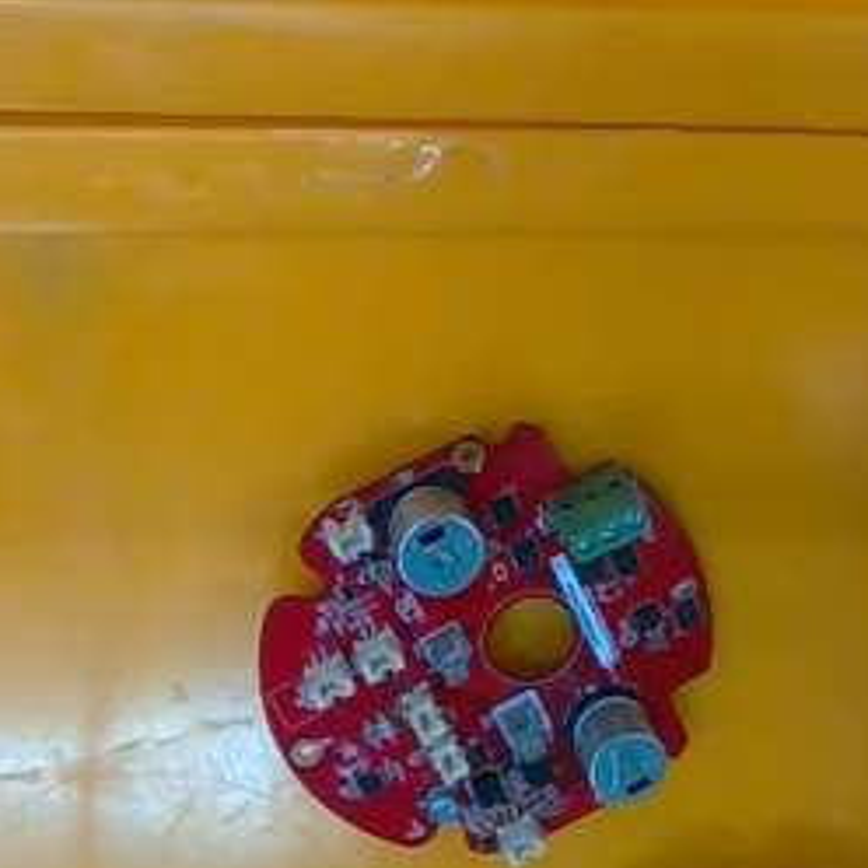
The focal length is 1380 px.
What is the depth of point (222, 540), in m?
0.272
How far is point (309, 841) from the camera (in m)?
0.302
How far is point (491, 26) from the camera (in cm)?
17.7
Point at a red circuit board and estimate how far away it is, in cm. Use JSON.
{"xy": [379, 705], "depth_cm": 27.3}
